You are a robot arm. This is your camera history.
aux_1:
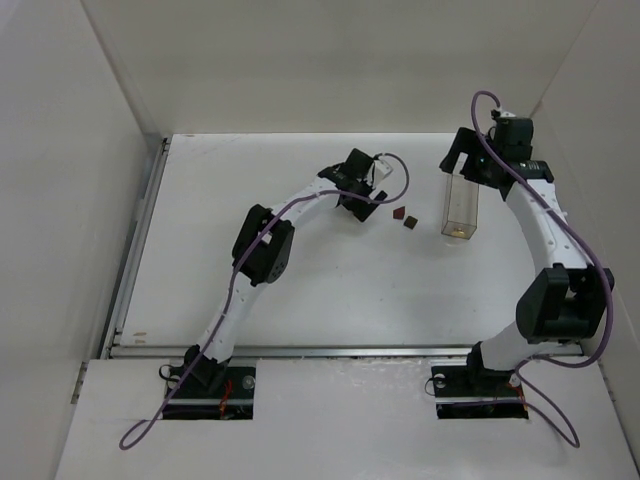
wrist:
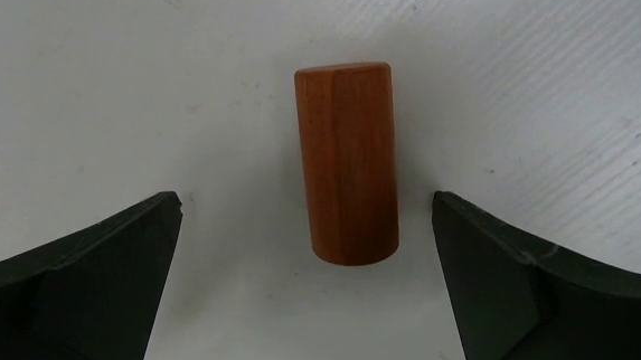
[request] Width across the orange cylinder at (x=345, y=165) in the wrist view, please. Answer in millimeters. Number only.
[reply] 26
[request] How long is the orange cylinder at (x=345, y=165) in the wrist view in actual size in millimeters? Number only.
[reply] 59
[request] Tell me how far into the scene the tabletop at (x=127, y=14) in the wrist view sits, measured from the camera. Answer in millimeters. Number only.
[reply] 150
